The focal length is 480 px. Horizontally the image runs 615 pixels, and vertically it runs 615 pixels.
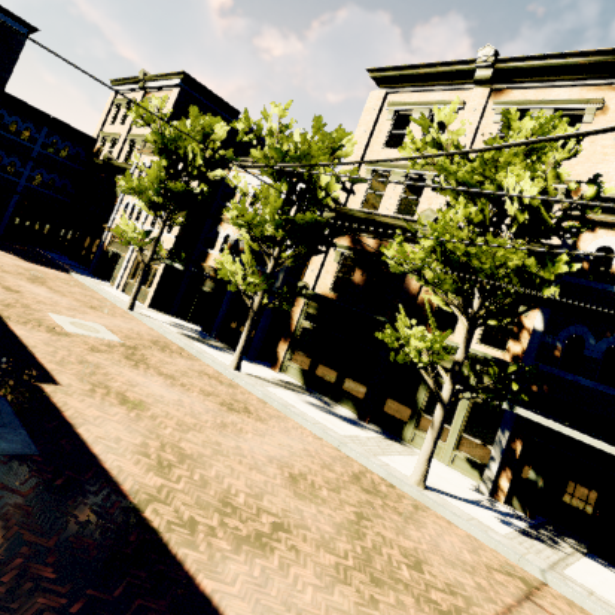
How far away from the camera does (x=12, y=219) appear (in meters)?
34.3

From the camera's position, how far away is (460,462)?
1665 cm

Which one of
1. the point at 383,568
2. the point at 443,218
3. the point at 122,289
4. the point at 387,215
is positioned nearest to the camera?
the point at 383,568

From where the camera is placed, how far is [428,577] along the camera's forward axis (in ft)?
28.9

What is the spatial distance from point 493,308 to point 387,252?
353 centimetres

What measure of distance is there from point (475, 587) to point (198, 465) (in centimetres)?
533

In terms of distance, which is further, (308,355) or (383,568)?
(308,355)

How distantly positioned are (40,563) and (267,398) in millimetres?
11224

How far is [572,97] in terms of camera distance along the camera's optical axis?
1677cm

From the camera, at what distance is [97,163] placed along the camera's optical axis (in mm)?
35326

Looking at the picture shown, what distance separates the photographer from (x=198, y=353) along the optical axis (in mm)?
19029

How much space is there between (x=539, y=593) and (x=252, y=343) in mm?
14679

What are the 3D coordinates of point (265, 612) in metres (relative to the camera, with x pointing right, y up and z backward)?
(-0.52, -3.55, -6.11)

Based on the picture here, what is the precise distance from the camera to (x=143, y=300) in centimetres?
2658

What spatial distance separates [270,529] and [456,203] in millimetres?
8890

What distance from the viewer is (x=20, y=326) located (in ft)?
43.5

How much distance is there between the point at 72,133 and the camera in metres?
35.3

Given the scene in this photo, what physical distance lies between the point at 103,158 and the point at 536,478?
33.1 metres

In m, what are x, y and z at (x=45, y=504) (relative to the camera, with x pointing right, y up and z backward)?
(-3.36, -2.46, -6.23)

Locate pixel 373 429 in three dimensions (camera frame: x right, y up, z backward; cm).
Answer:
(230, -428, -1813)

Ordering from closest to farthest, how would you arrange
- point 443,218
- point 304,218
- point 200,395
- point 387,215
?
point 443,218
point 200,395
point 304,218
point 387,215

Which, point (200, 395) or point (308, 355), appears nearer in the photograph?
point (200, 395)

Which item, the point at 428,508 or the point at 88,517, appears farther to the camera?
the point at 428,508
